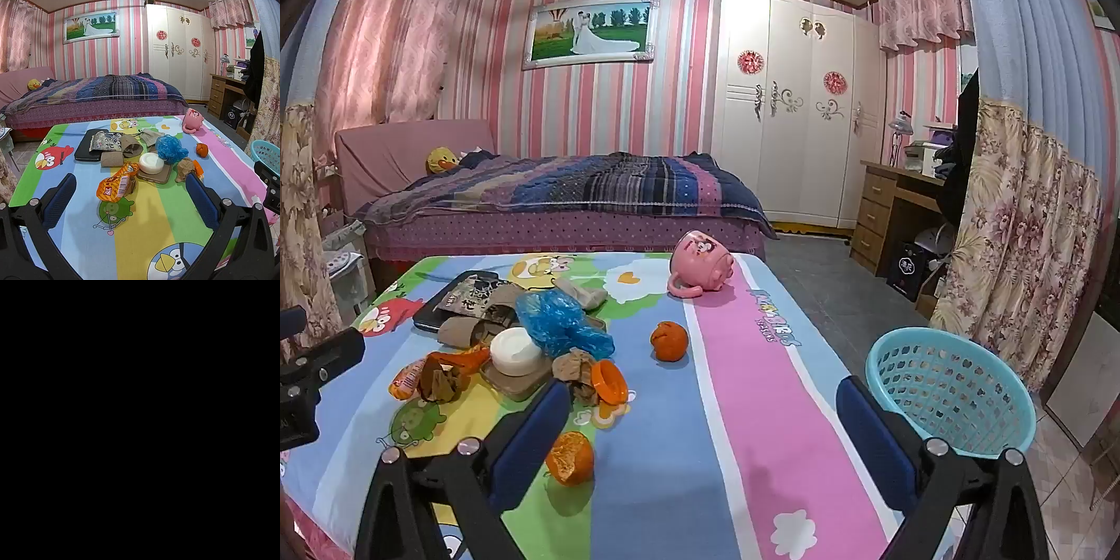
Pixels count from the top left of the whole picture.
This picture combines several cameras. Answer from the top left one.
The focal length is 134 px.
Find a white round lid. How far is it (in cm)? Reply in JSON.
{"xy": [151, 163], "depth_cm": 29.5}
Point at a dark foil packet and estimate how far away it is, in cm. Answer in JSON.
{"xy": [105, 141], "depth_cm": 36.8}
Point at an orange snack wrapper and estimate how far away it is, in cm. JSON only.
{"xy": [116, 184], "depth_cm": 21.6}
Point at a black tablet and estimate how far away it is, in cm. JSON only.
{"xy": [87, 148], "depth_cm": 36.4}
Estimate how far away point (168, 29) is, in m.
1.845
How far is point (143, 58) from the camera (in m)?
2.640
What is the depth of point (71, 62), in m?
2.528
